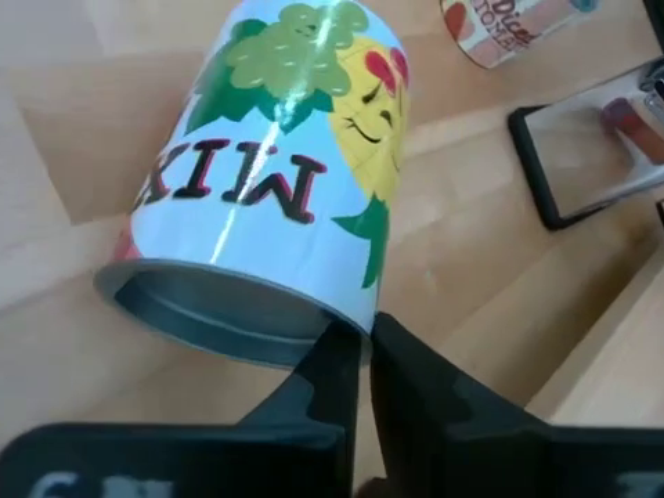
The distance from pixel <565, 74> to the colourful fruit-labelled tin @ <267, 180> is 342 millimeters.
Looking through the camera, the colourful fruit-labelled tin @ <267, 180> is about 90 millimeters away.
The distance from the camera to pixel <477, 168> is 247 millimeters.
As far as I can tell, pixel <296, 389> is 68 millimeters from the camera.
The range from the camera to pixel <482, 116> is 261 millimeters.
Out of pixel <531, 78> and pixel <632, 144>, closest to the camera is pixel <632, 144>.
